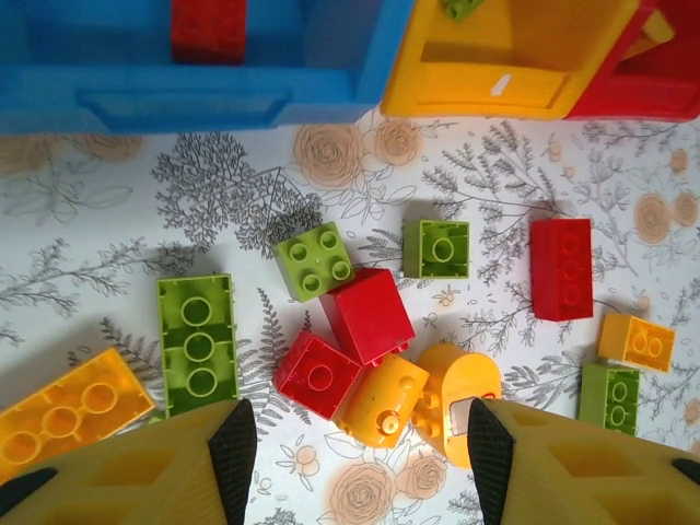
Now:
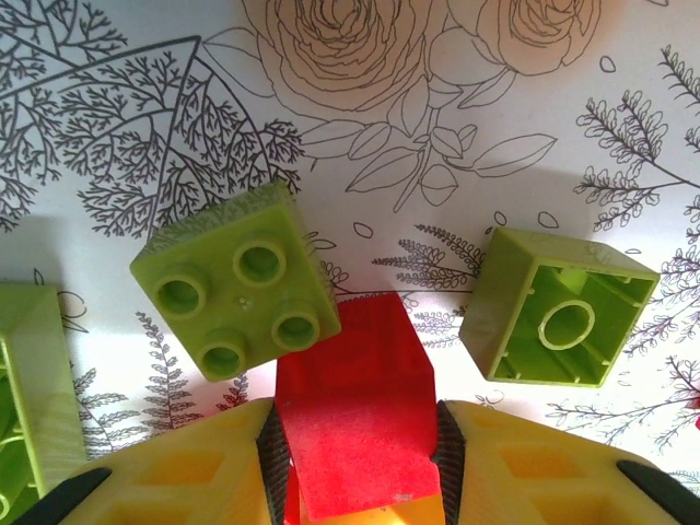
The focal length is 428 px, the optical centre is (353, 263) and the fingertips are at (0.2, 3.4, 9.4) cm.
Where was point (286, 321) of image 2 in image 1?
[337, 265]
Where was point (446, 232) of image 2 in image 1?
[385, 231]
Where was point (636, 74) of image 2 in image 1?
[436, 160]
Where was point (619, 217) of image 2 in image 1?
[453, 215]
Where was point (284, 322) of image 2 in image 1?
[337, 265]
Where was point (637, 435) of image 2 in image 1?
[512, 333]
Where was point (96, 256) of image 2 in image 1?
[240, 261]
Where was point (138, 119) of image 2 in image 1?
[258, 199]
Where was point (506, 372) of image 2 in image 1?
[426, 273]
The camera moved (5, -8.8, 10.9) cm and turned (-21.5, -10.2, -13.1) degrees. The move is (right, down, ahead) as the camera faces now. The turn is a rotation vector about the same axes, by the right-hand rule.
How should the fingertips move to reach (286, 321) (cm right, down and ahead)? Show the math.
Same point in image 1: (337, 265)
Lens distortion: small
Without the rotation = (337, 265) rotated by (21.5, 10.2, 13.1) degrees = (435, 102)
Shift in y = 102 − 321 = -219 px
Pixels from centre = 102 − 263 = -161 px
Depth = (focal length × move down − pixels from centre × move ahead) / shift = (428 × (-8.8) − (-161) × 10.9) / (-219) = (-3766.4 − (-1754.9)) / (-219) = -2011.5 / (-219) = 9.2 cm
Right of the camera = (x − centre x) × depth / focal length = (286 − 353) × 9.2 / 428 = -1.4 cm
Down from the camera = (y − centre y) × depth / focal length = (321 − 263) × 9.2 / 428 = 1.2 cm
From the fingertips = (right, down, depth) − fingertips = (-1.4, 1.2, 9.2) − (0.2, 3.4, 9.4) = (-1.6, -2.2, -0.2) cm
Would the fingertips close on that exact spot? no
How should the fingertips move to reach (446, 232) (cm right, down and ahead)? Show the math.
Same point in image 1: (385, 231)
Lens distortion: small
Without the rotation = (385, 231) rotated by (21.5, 10.2, 13.1) degrees = (499, 73)
Shift in y = 73 − 232 = -159 px
Pixels from centre = 73 − 263 = -190 px
Depth = (focal length × move down − pixels from centre × move ahead) / shift = (428 × (-8.8) − (-190) × 10.9) / (-159) = (-3766.4 − (-2071)) / (-159) = -1695.4 / (-159) = 10.7 cm
Right of the camera = (x − centre x) × depth / focal length = (446 − 353) × 10.7 / 428 = 2.3 cm
Down from the camera = (y − centre y) × depth / focal length = (232 − 263) × 10.7 / 428 = -0.8 cm
From the fingertips = (right, down, depth) − fingertips = (2.3, -0.8, 10.7) − (0.2, 3.4, 9.4) = (2.1, -4.2, 1.3) cm
Would the fingertips close on that exact spot? no
